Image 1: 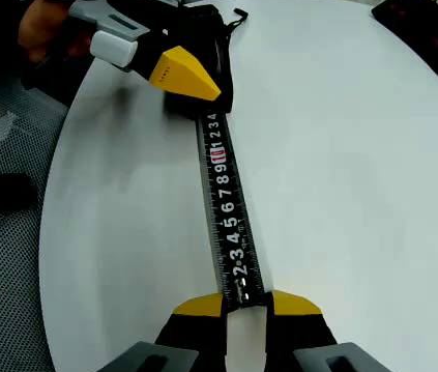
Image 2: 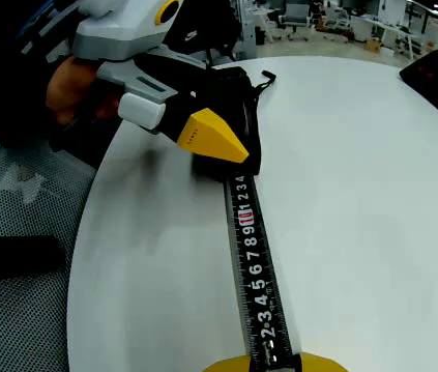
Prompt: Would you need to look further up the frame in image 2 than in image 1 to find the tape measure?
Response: no

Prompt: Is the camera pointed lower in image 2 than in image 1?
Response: no

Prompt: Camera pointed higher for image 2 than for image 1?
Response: yes

